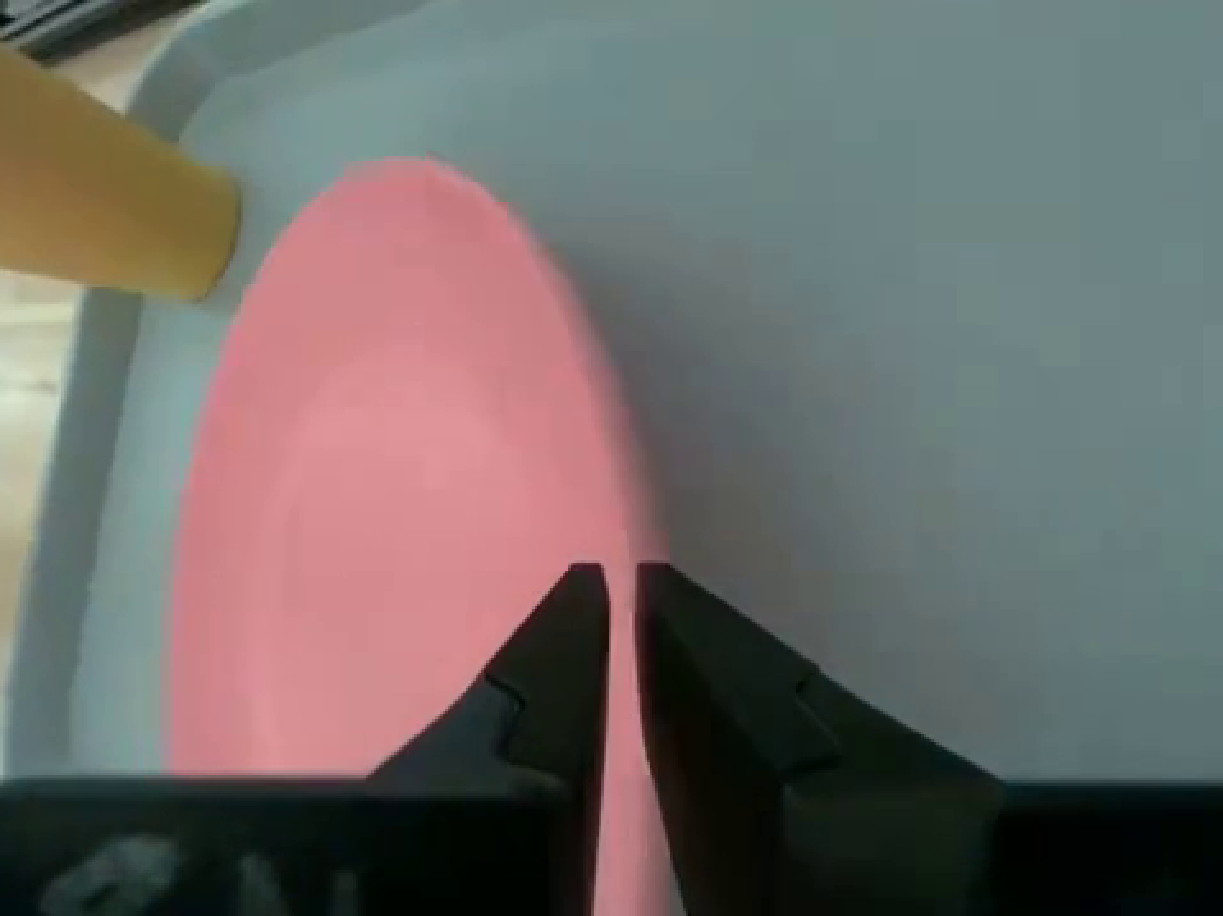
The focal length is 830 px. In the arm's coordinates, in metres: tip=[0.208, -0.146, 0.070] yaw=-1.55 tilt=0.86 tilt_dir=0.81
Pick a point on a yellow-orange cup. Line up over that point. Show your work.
Yellow-orange cup: pixel (11, 177)
Going straight down, the gripper lands at: (841, 613)
Gap right in the image ≈ -0.224 m
Gap up in the image ≈ 0.138 m
Image right, in the arm's axes = (cos(yaw), sin(yaw)) = (cos(-1.55), sin(-1.55)) = (0.021, -1.000)
Image up, in the arm's axes = (-sin(yaw), cos(yaw)) = (1.000, 0.021)
Move = gap right × image right + gap up × image up = -0.224 × (0.021, -1.000) + 0.138 × (1.000, 0.021) = (0.133, 0.227) m
Target = tip + move = (0.208, -0.146) + (0.133, 0.227) = (0.341, 0.081) m
Length of the move = √(0.133² + 0.227²) = 0.263 m
Lined up before the move (within 0.02 m)? 0.263 ≥ 0.02, so no
